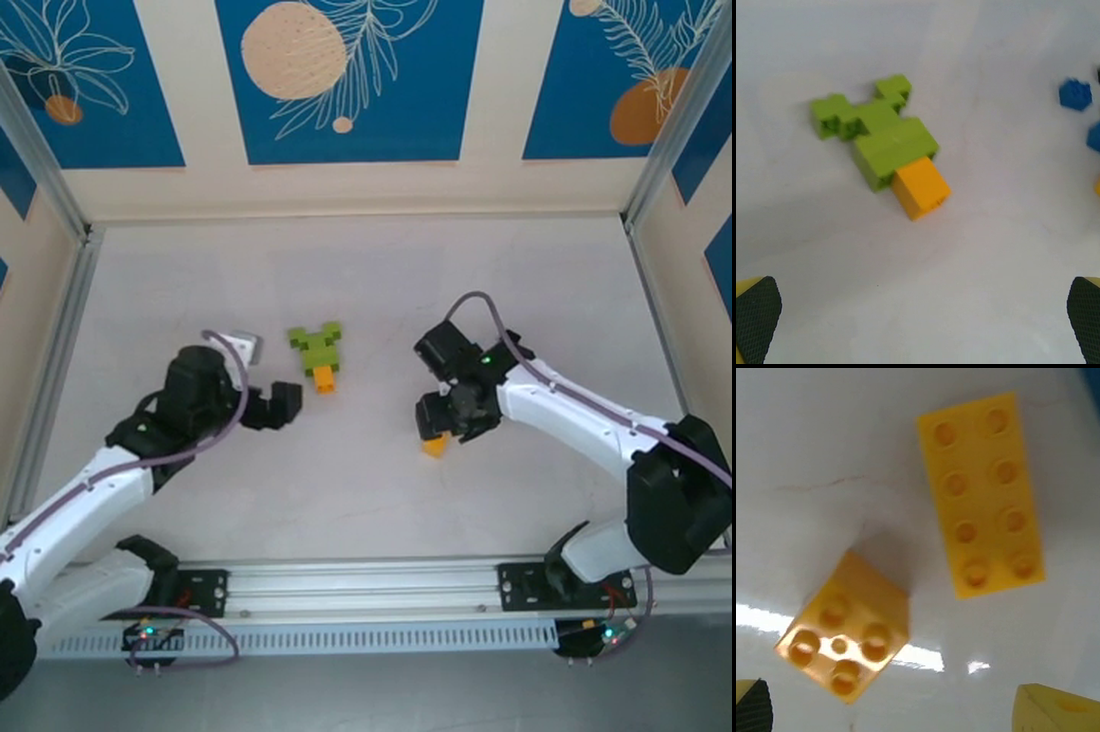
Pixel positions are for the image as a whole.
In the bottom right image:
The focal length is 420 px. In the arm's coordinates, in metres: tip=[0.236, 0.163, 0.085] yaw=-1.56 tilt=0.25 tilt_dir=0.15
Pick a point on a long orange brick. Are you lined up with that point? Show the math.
Long orange brick: pixel (981, 494)
Where the gripper would land: (894, 636)
Gap right in the picture ≈ 0.027 m
Gap up in the picture ≈ 0.042 m
Picture right, in the arm's axes = (cos(yaw), sin(yaw)) = (cos(-1.56), sin(-1.56)) = (0.011, -1.000)
Picture up, in the arm's axes = (-sin(yaw), cos(yaw)) = (1.000, 0.011)
Move = gap right · picture right + gap up · picture up = 0.027 · (0.011, -1.000) + 0.042 · (1.000, 0.011) = (0.042, -0.027) m
New position = tip + move = (0.236, 0.163) + (0.042, -0.027) = (0.278, 0.136) m
Length of the move = √(0.042² + (-0.027)²) = 0.050 m
Lined up (within 0.02 m)? 0.050 ≥ 0.02, so no
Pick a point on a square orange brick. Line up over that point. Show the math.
Square orange brick: pixel (843, 642)
Where the gripper would land: (894, 636)
Gap right in the picture ≈ -0.016 m
Gap up in the picture ≈ -0.003 m
Picture right, in the arm's axes = (cos(yaw), sin(yaw)) = (cos(-1.56), sin(-1.56)) = (0.011, -1.000)
Picture up, in the arm's axes = (-sin(yaw), cos(yaw)) = (1.000, 0.011)
Move = gap right · picture right + gap up · picture up = -0.016 · (0.011, -1.000) + (-0.003) · (1.000, 0.011) = (-0.003, 0.016) m
New position = tip + move = (0.236, 0.163) + (-0.003, 0.016) = (0.233, 0.179) m
Length of the move = √((-0.003)² + 0.016²) = 0.016 m
Lined up to begin with (within 0.02 m)? 0.016 < 0.02, so yes
